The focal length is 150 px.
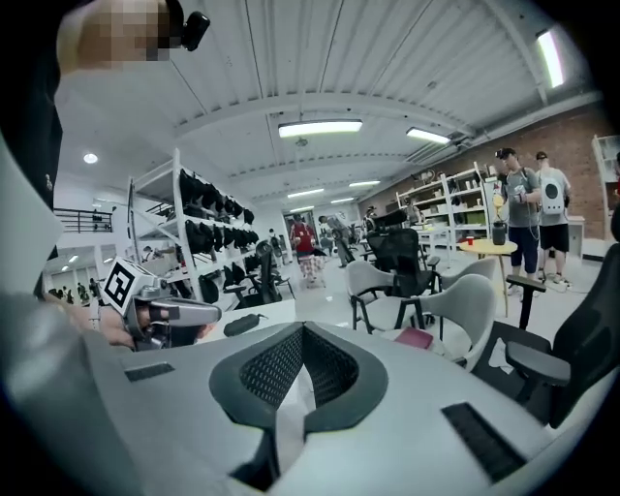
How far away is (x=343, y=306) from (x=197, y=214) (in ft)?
7.235

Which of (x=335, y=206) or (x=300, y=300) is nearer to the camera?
(x=300, y=300)

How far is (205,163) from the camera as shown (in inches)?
85.04

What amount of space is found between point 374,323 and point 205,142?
312.7 cm

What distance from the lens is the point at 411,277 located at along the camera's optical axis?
3.684ft

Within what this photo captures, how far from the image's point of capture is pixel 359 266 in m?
1.272

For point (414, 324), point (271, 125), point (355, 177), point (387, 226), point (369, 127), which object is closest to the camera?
point (414, 324)

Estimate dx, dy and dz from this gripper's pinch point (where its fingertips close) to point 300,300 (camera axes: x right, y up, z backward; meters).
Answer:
(-0.128, -0.857, -2.378)

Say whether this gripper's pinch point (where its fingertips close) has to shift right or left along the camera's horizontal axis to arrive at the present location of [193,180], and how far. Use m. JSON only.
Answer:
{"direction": "left", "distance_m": 0.887}

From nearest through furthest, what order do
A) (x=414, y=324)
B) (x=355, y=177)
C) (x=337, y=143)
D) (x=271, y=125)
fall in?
(x=414, y=324) → (x=271, y=125) → (x=337, y=143) → (x=355, y=177)

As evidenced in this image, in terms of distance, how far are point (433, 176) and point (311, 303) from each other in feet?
15.687

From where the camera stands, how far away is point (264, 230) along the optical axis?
4.646m

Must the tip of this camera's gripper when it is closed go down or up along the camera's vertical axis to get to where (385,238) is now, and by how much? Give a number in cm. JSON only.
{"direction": "up", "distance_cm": 14.8}

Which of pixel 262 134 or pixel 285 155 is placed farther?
pixel 285 155

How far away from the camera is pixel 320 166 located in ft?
11.097

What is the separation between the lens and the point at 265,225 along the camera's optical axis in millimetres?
4657

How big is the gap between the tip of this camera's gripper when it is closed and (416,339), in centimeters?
88.3

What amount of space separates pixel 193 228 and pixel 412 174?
18.723 ft

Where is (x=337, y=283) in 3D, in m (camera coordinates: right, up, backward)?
(0.602, -0.710, -2.948)

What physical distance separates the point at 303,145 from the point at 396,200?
4002mm

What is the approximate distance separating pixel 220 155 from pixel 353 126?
7.646 feet

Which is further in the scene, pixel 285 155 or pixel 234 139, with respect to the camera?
pixel 285 155

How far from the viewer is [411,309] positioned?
35.24 inches

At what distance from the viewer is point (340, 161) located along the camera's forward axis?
11.275 ft

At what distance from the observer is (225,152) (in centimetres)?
216.0

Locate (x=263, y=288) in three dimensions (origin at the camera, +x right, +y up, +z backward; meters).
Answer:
(-0.474, -0.417, -1.492)

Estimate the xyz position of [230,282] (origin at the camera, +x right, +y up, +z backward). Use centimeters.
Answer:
(-76.8, -32.6, -131.5)
